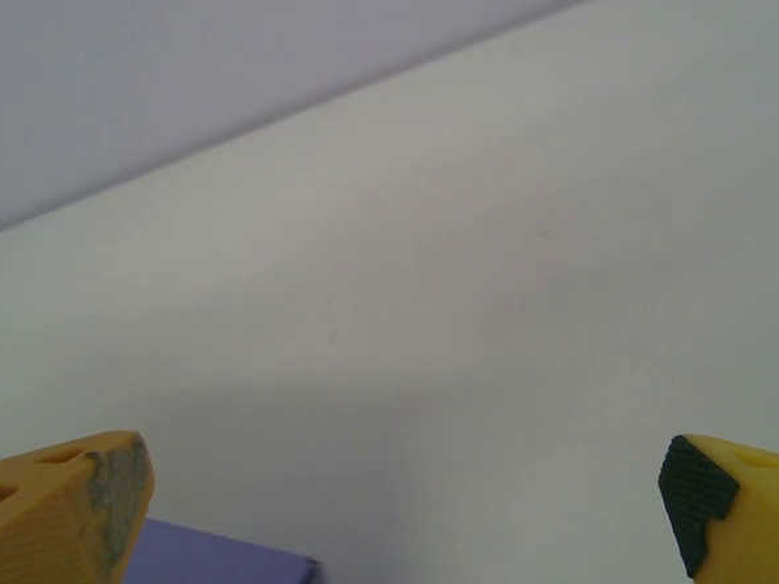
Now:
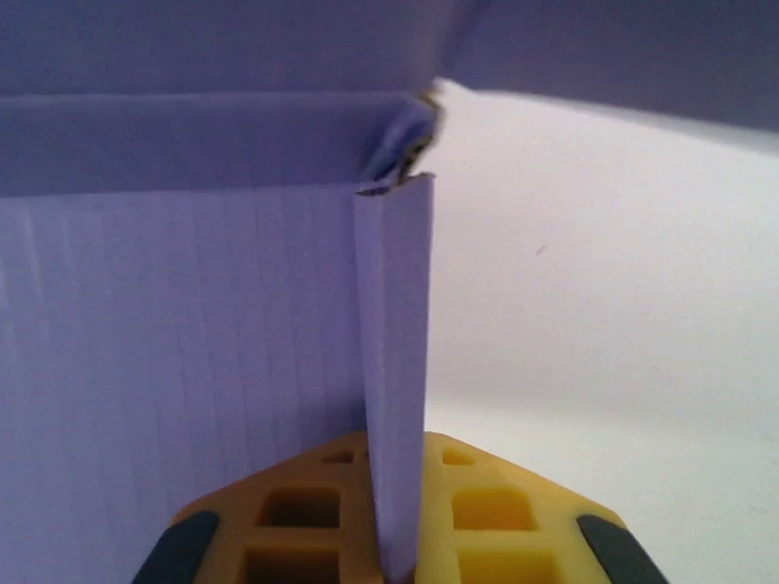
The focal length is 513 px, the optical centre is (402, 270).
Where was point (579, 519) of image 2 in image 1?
on the gripper
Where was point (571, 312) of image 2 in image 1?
[364, 382]
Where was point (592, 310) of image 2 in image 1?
[380, 374]
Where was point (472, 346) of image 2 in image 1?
[292, 442]
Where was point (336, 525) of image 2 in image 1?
on the gripper
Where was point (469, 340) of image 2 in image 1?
[289, 437]
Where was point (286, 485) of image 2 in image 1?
on the gripper
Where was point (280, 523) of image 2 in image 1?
on the gripper
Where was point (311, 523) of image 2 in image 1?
on the gripper
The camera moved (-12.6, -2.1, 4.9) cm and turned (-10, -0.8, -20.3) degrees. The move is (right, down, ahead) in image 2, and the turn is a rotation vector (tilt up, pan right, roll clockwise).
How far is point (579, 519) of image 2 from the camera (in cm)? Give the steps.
In image 1: it moves with the camera, so can't triangulate
Depth ≈ 6.3 cm
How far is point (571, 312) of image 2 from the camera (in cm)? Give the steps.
In image 1: (364, 382)
Lens distortion: small
With the camera's turn undone = (364, 382) rotated by (10, 0.8, 20.3) degrees = (352, 274)
Disparity in x = 352 − 571 = -219 px
Pixels from centre = 352 − 402 = -50 px
Depth = (focal length × move right − pixels from centre × move ahead) ÷ disparity = (513 × (-12.6) − (-50) × 4.9) ÷ (-219) = (-6463.8 − (-245)) ÷ (-219) = -6218.8 ÷ (-219) = 28.4 cm
